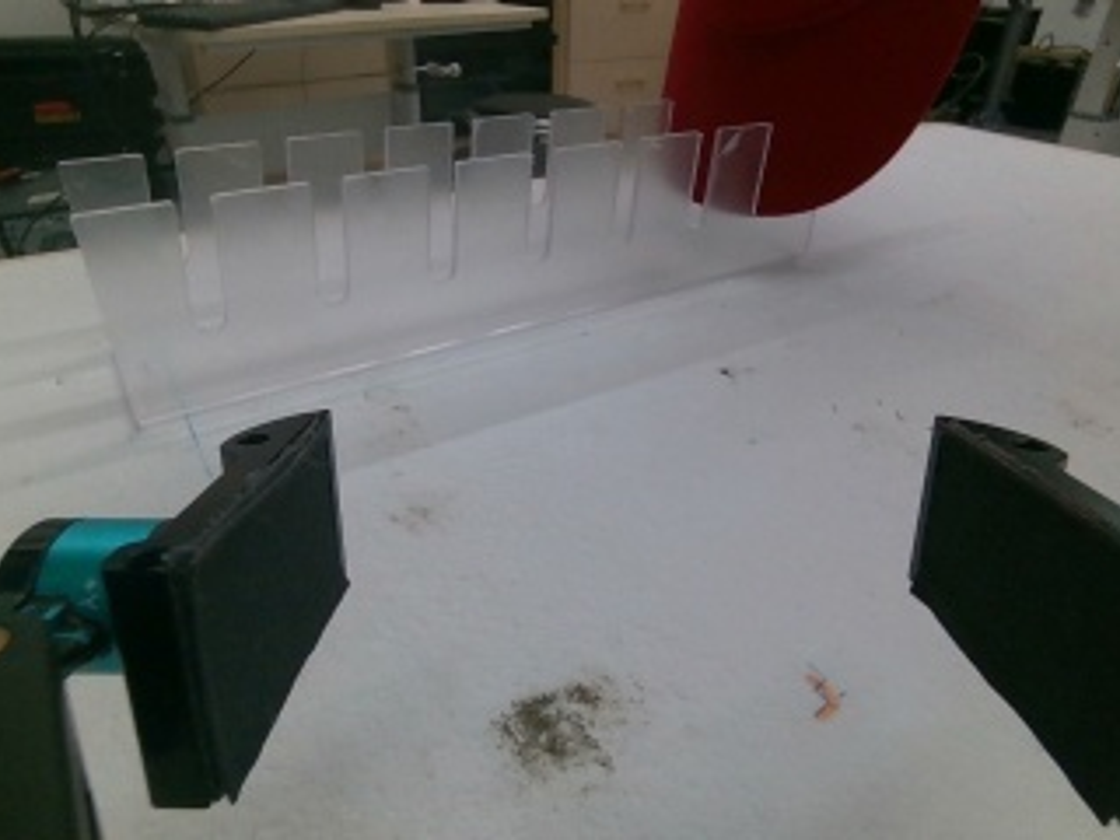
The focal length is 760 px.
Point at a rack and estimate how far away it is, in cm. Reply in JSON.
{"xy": [421, 225], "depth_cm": 25.6}
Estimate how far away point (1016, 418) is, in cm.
24.8
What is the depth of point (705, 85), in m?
0.321
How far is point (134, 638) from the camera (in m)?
0.067
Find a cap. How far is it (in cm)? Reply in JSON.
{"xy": [817, 96], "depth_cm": 31.2}
